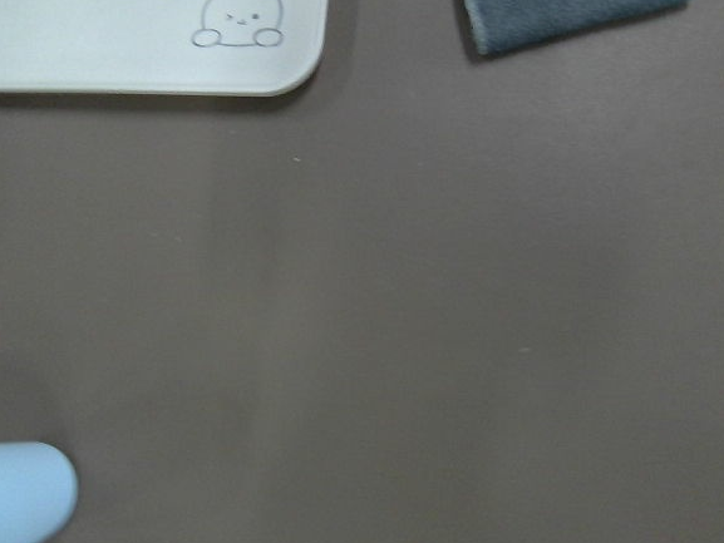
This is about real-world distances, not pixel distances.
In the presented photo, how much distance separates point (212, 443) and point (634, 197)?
10.92 inches

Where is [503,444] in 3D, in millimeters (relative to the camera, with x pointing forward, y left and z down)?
(316, -77, 94)

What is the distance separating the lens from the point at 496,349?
0.322 meters

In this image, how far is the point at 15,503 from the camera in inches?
11.56

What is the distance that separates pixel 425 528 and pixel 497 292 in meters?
0.135

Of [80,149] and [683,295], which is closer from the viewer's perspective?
[683,295]

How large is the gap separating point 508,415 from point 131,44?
12.97 inches

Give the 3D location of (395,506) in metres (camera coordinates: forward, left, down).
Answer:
(0.321, -0.019, 0.130)

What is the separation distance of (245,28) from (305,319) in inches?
7.40

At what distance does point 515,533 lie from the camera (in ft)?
1.017

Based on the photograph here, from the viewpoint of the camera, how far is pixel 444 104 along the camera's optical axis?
0.341 metres

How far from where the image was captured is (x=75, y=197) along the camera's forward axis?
1.228ft

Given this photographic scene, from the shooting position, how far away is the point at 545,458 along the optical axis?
312 millimetres

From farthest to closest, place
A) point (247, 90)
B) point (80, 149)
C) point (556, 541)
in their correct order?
point (80, 149), point (247, 90), point (556, 541)

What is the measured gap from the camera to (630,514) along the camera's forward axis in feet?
0.991

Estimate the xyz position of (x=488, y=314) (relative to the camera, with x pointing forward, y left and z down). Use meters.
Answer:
(0.324, -0.071, 0.024)

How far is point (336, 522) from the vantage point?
0.326 m

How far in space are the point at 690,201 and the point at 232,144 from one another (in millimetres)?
265

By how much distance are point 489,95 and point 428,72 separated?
0.039m

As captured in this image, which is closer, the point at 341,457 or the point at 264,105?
the point at 341,457

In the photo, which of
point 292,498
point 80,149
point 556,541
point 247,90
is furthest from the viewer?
point 80,149

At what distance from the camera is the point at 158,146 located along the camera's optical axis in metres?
0.368
